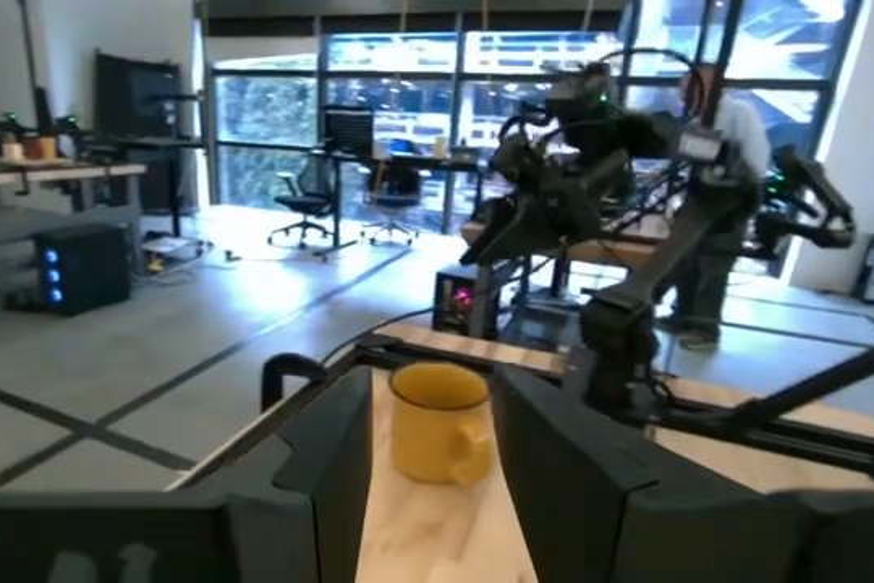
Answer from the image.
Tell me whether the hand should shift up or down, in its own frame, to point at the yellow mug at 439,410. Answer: Down.
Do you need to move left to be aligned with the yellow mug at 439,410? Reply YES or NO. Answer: NO.
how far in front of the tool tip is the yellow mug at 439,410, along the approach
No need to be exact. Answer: ~0.35 m.
